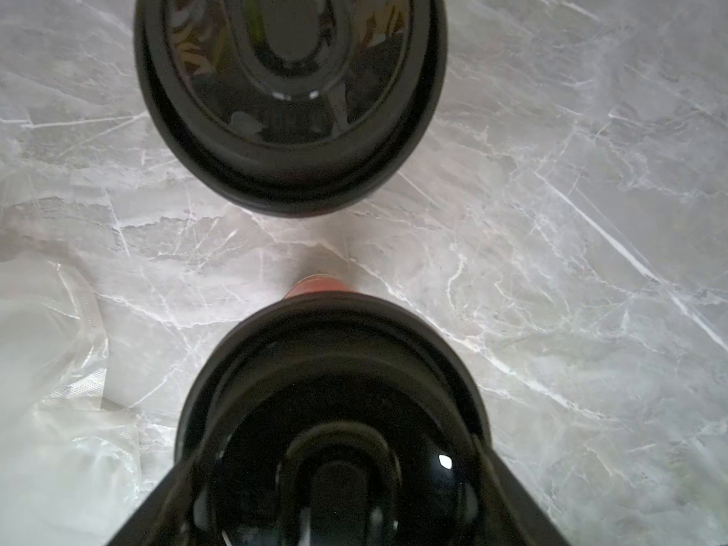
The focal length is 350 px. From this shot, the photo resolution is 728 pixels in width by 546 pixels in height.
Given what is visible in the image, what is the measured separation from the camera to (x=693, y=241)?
1.029 ft

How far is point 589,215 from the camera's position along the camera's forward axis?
30.0 cm

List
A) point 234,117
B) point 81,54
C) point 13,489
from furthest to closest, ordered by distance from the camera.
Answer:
point 13,489, point 81,54, point 234,117

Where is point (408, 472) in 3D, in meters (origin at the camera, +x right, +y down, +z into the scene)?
(0.010, 0.043, 0.083)

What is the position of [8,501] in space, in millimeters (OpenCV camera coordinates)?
(-296, 177, 256)

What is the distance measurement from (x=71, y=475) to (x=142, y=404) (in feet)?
0.274

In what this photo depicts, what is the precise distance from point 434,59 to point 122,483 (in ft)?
1.159

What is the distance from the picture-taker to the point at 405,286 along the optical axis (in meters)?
0.285

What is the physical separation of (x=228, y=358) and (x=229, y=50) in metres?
0.073

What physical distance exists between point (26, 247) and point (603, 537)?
530 mm

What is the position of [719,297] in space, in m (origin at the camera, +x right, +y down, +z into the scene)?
(0.287, 0.018, 0.322)

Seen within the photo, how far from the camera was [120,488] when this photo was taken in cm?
26.9

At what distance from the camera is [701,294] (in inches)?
12.59

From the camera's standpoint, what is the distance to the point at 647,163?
0.302m

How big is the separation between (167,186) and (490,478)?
0.268 m

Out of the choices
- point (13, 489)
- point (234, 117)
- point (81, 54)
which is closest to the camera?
point (234, 117)

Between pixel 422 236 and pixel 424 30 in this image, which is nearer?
pixel 424 30

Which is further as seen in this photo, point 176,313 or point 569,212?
point 569,212

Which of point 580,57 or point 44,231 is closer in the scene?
point 44,231

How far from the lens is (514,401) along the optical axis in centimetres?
30.8

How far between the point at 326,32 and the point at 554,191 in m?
0.261

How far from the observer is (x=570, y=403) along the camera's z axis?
31.5 centimetres

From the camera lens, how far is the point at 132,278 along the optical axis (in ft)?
0.834
